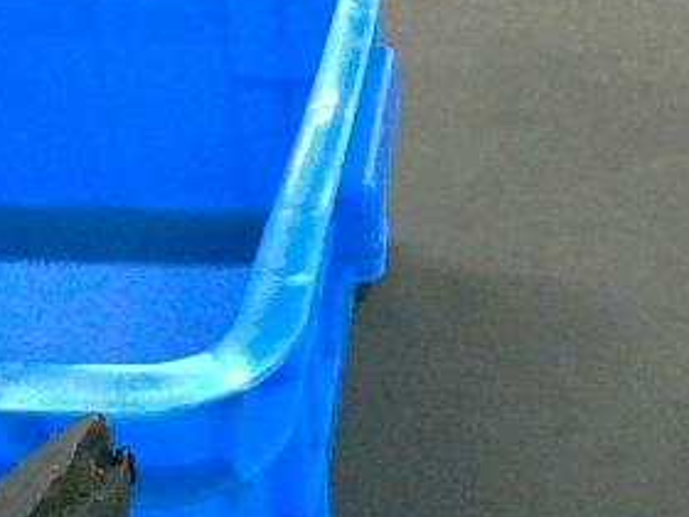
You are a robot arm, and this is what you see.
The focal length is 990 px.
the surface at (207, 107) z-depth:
49.6 centimetres
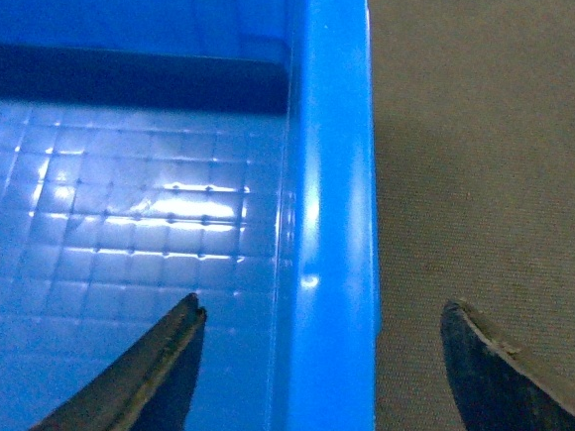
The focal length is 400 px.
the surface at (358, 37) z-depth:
9.2 centimetres
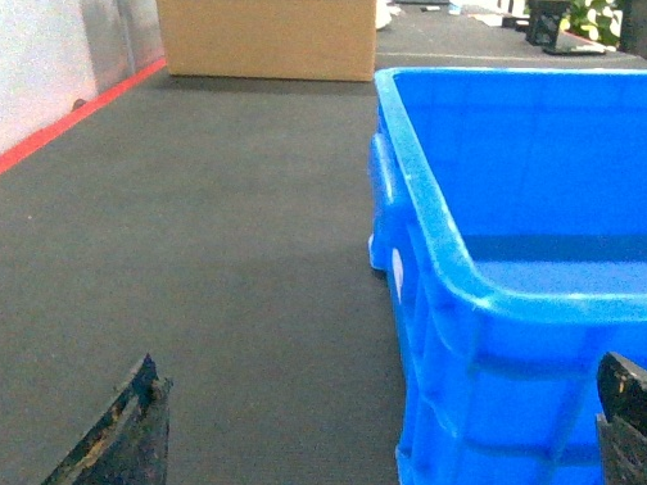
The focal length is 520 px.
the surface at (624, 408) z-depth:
9.0 centimetres
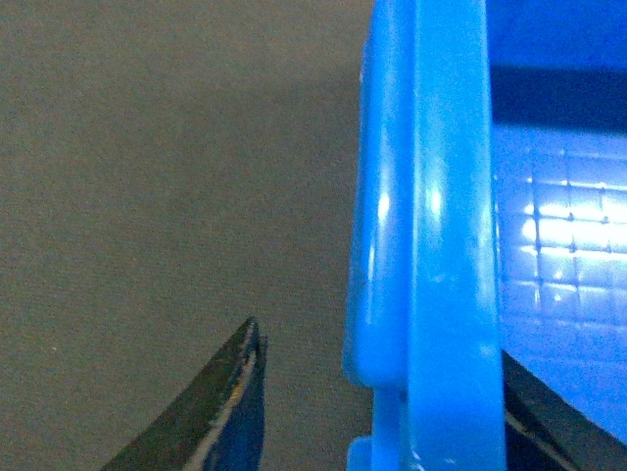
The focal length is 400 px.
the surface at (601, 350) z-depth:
22.2 centimetres
